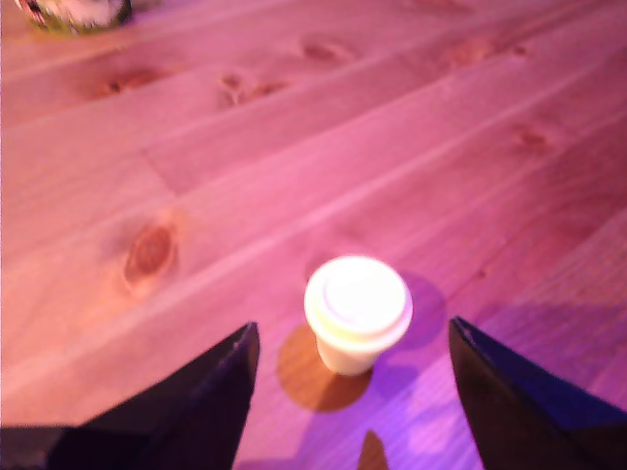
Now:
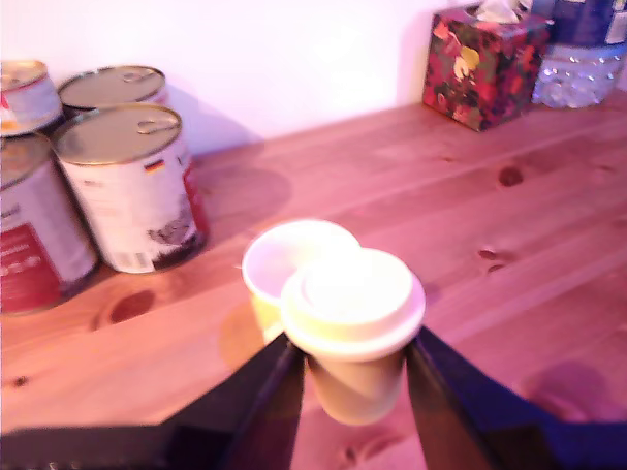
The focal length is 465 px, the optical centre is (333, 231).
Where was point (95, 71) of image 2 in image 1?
out of view
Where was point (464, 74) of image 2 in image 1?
out of view
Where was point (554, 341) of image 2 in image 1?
[340, 10]
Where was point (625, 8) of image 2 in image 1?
out of view
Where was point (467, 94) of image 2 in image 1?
out of view
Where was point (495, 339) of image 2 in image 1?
[284, 10]
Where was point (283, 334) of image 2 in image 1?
on the gripper
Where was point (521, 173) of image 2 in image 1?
out of view
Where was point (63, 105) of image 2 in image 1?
out of view
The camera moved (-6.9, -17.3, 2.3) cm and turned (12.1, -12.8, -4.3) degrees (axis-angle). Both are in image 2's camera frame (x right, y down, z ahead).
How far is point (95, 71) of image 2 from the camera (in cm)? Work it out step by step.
Match in image 1: out of view, so can't triangulate
Estimated depth ≈ 46.9 cm
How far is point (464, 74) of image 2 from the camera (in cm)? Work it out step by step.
Match in image 1: out of view, so can't triangulate
Estimated depth ≈ 59.7 cm
